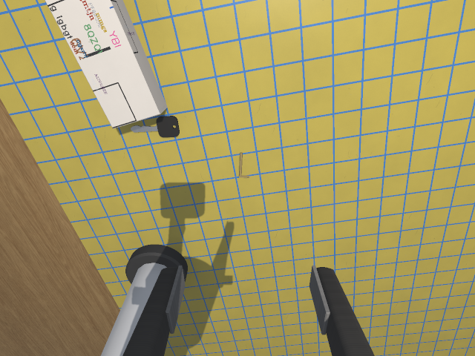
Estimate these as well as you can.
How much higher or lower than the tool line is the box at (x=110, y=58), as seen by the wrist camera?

6.2 cm up

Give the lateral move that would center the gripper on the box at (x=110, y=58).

12.7 cm to the left

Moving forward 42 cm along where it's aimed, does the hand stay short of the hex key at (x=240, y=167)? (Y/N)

N

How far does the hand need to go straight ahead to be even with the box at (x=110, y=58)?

20.0 cm

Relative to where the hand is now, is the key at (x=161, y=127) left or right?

left

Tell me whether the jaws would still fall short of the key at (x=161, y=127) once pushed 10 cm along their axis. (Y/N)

Y

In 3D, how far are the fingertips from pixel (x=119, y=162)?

28.8 cm

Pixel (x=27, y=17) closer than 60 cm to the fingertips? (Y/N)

Y

